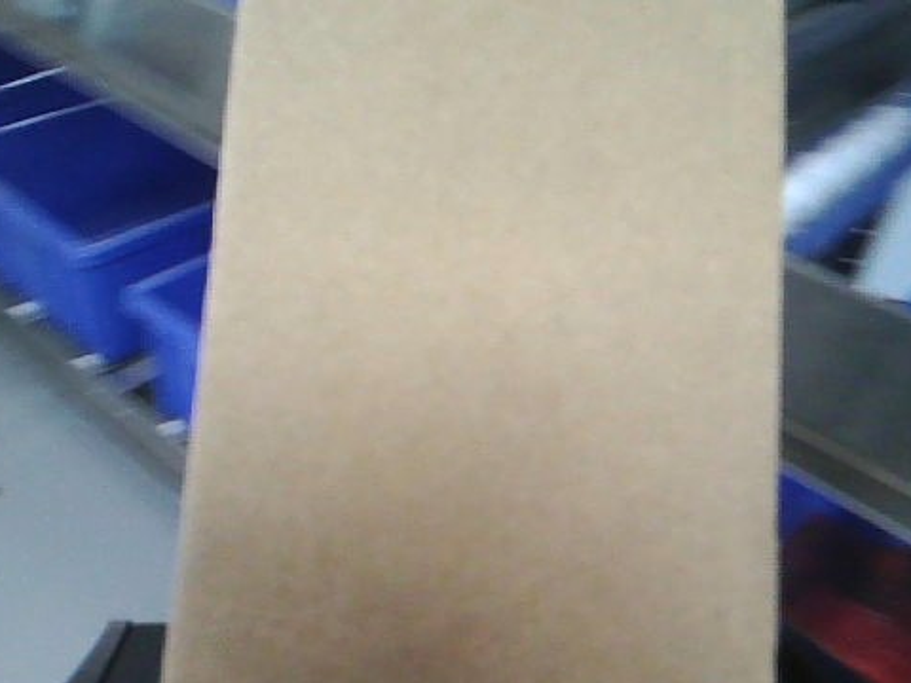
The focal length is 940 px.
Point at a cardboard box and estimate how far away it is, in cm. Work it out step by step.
Location: (486, 380)
Edge pixels: (190, 452), (776, 459)
Size in pixels = sqrt((776 - 190)**2 + (459 - 452)**2) = 586 px
Real size ~ 5.3 cm
Depth = focal length * real size / size in pixels = 940 * 5.3 / 586 = 8.5 cm
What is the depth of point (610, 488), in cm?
8.4
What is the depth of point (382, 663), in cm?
8.2
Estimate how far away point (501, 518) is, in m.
0.083
